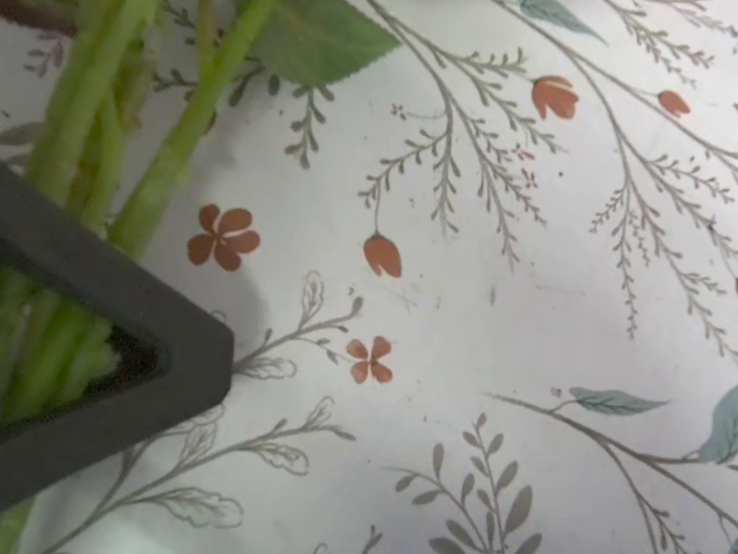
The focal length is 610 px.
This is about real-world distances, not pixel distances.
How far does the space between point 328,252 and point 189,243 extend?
33 mm

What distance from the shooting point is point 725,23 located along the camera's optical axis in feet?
0.686

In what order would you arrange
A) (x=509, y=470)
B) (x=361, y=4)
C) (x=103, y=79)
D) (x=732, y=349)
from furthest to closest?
(x=361, y=4) > (x=732, y=349) > (x=509, y=470) > (x=103, y=79)

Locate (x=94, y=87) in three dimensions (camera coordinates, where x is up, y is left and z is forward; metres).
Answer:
(0.031, 0.049, 0.122)

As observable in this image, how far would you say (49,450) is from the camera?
10.1 centimetres

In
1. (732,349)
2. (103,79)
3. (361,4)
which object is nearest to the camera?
(103,79)

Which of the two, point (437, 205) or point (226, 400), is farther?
point (437, 205)

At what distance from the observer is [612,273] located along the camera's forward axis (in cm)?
16.8

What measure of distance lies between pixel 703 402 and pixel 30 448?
0.157 metres

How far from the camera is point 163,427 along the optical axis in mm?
121

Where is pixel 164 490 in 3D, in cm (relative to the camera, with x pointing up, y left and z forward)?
(-4.4, 4.3, 13.4)

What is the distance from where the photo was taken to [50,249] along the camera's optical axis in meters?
0.103

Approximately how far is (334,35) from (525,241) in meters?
0.074

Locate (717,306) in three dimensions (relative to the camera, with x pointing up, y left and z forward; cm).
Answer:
(-0.8, -10.3, 16.9)

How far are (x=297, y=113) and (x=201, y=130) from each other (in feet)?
0.099

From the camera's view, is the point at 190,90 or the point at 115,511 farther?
the point at 190,90

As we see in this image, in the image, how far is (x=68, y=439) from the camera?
0.342ft

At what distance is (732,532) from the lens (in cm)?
14.5

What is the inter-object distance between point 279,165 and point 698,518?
139 mm

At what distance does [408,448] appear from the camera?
5.65 inches

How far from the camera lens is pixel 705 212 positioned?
18.0 centimetres

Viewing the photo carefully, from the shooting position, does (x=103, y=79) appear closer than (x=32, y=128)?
Yes

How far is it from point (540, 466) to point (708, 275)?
78 mm
